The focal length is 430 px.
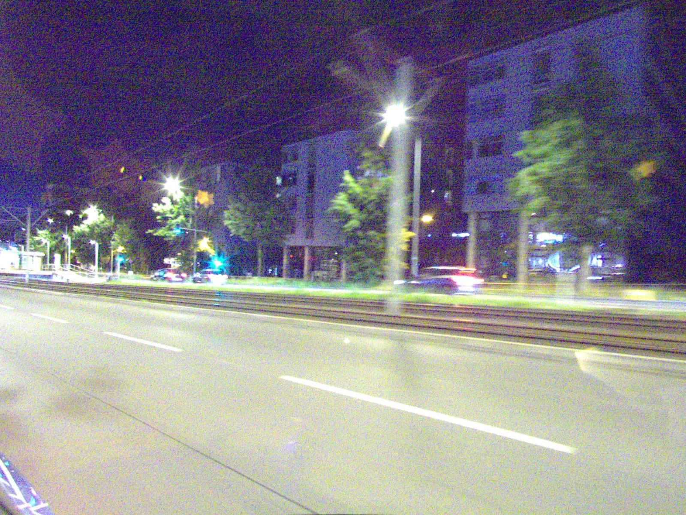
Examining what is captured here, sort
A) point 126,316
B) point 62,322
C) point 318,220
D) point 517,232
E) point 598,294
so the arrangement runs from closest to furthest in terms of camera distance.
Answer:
point 62,322
point 126,316
point 598,294
point 517,232
point 318,220

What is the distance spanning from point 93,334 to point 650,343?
1029 cm

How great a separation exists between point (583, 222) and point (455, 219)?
160 feet

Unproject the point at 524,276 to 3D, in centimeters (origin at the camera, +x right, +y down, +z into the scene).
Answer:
(1578, 158, 3723)

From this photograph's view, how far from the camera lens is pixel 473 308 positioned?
13373 mm

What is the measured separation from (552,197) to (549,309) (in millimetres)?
11931

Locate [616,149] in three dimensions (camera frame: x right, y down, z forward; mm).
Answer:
(13248, -5064, 20654)

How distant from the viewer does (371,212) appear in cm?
3541

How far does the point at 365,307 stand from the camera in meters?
14.2

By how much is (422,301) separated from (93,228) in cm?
7385

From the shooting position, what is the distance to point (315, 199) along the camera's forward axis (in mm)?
56936

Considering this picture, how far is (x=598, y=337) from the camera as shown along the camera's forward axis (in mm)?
8053

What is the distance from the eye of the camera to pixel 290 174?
60.7 m

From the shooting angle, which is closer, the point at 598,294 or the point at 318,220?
the point at 598,294

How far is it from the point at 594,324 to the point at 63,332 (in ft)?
39.3

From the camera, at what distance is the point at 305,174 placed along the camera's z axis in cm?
5850

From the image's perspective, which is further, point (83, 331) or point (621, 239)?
point (621, 239)

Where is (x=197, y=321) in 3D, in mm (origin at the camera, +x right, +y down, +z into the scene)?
(-3693, 1563, 10829)

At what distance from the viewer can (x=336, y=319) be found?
10.4 metres

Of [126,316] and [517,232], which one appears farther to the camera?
[517,232]

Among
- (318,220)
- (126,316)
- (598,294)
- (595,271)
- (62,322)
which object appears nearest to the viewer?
(62,322)

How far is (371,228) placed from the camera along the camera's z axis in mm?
35638

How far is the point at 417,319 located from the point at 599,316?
191 inches
